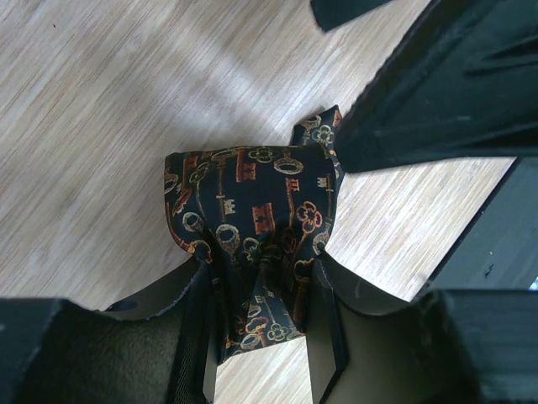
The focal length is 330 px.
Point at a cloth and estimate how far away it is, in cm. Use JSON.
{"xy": [250, 210], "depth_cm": 10.8}
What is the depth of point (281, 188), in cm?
11.0
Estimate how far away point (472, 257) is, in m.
0.25
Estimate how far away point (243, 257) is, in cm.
11.0
